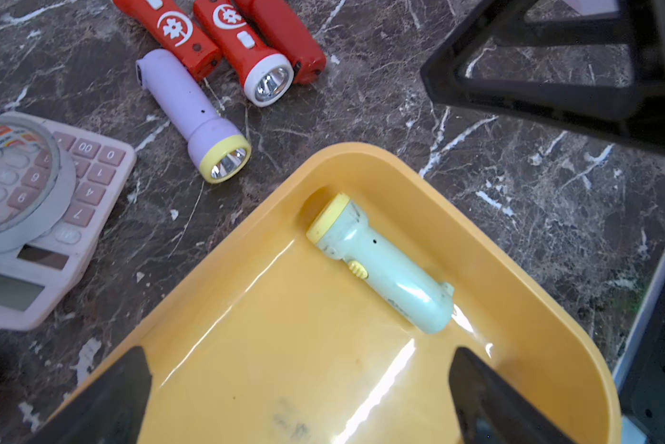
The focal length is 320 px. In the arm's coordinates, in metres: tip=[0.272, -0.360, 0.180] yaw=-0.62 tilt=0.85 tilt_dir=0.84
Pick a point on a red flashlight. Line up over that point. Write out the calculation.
Red flashlight: at (265, 8)
Spot straight below the gripper: (274, 332)
Error right in the picture ≈ -0.017 m
Error up in the picture ≈ 0.268 m
Picture right, in the arm's axes = (cos(yaw), sin(yaw)) = (cos(-0.62), sin(-0.62)) = (0.814, -0.581)
Picture up, in the arm's axes = (-sin(yaw), cos(yaw)) = (0.581, 0.814)
Move = error right · picture right + error up · picture up = -0.017 · (0.814, -0.581) + 0.268 · (0.581, 0.814) = (0.142, 0.228) m
Goal = tip + move = (0.272, -0.360) + (0.142, 0.228) = (0.414, -0.132) m
Distance to move = √(0.142² + 0.228²) = 0.269 m
Lined up before the move (within 0.02 m)? 0.269 ≥ 0.02, so no
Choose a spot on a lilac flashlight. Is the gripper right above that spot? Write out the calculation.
Lilac flashlight: at (218, 145)
Spot straight below the gripper: (274, 332)
Error right in the picture ≈ -0.049 m
Error up in the picture ≈ 0.125 m
Picture right, in the arm's axes = (cos(yaw), sin(yaw)) = (cos(-0.62), sin(-0.62)) = (0.814, -0.581)
Picture up, in the arm's axes = (-sin(yaw), cos(yaw)) = (0.581, 0.814)
Move = error right · picture right + error up · picture up = -0.049 · (0.814, -0.581) + 0.125 · (0.581, 0.814) = (0.033, 0.130) m
Goal = tip + move = (0.272, -0.360) + (0.033, 0.130) = (0.305, -0.230) m
Distance to move = √(0.033² + 0.130²) = 0.134 m
Lined up (within 0.02 m)? 0.134 ≥ 0.02, so no
